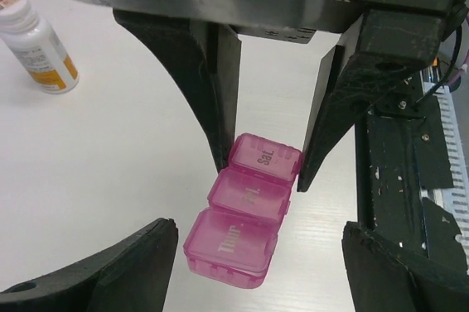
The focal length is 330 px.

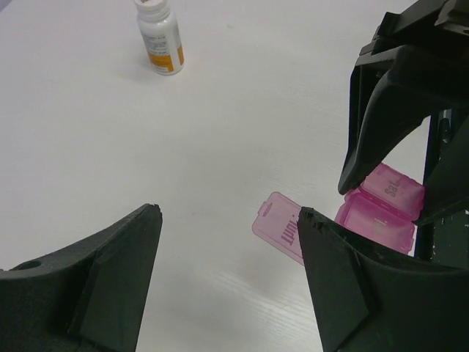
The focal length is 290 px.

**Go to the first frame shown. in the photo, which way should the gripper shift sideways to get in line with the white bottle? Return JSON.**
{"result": "left"}

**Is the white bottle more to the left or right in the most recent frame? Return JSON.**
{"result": "left"}

